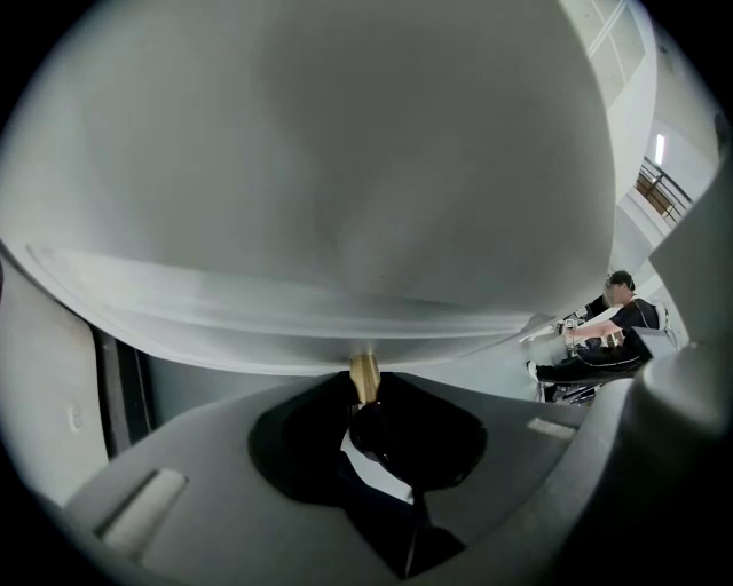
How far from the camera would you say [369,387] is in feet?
0.307
